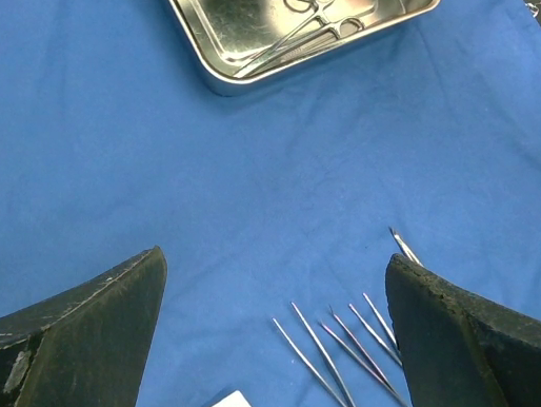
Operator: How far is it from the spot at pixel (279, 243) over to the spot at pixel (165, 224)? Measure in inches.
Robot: about 3.6 inches
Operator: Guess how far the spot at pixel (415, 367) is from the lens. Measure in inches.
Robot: about 4.5 inches
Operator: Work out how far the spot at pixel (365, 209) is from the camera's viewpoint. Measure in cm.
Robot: about 36.1 centimeters
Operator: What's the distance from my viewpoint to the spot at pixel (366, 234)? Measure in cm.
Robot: about 35.8 centimeters
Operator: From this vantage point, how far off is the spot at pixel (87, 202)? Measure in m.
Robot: about 0.300 meters
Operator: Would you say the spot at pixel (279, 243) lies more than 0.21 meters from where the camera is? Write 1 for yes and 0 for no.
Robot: 1
